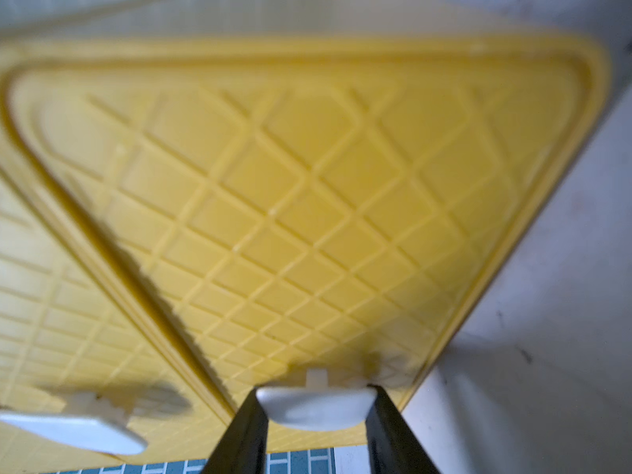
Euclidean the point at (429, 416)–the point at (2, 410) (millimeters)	160
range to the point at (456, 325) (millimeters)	78
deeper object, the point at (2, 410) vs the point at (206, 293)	point at (2, 410)
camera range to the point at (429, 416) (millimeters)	102
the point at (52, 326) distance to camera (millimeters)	60
